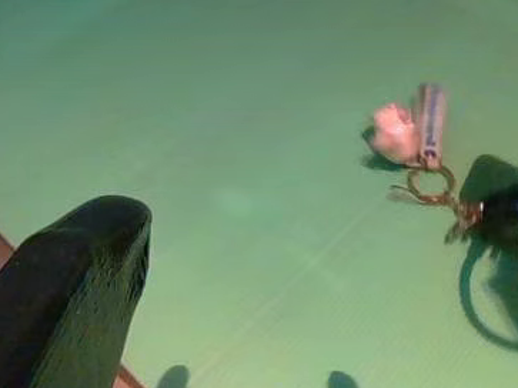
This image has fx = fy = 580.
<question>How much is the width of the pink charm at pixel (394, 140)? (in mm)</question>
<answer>26 mm</answer>
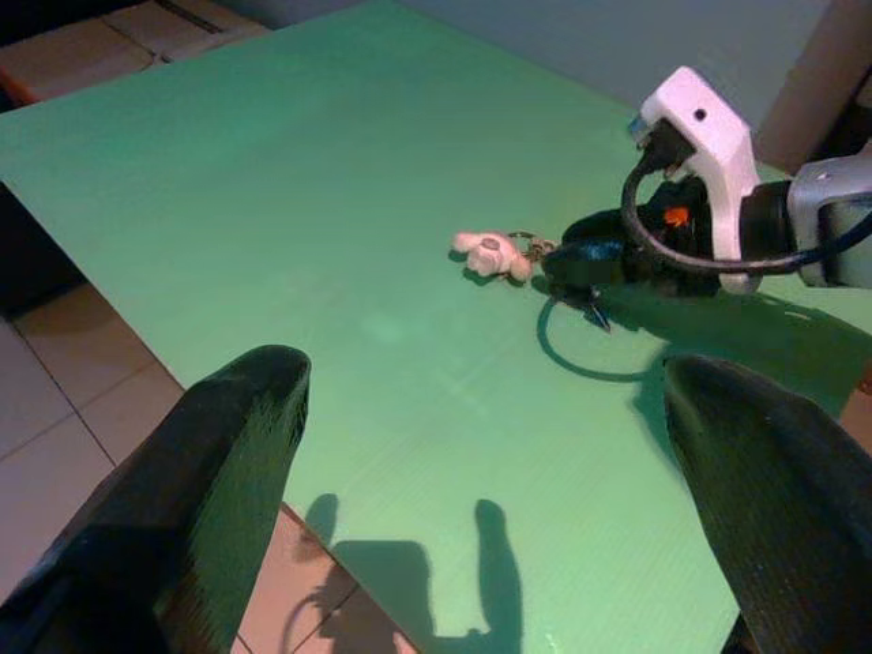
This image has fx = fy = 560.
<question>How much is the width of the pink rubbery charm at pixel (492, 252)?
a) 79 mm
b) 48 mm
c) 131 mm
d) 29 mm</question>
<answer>d</answer>
